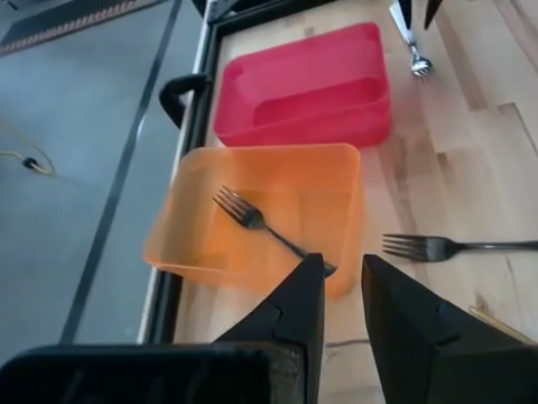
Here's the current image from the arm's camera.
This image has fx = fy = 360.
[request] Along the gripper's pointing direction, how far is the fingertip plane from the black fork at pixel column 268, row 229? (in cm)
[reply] 24.3 centimeters
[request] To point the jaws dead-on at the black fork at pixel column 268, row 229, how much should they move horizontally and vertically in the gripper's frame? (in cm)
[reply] 5.4 centimeters left; 9.4 centimeters down
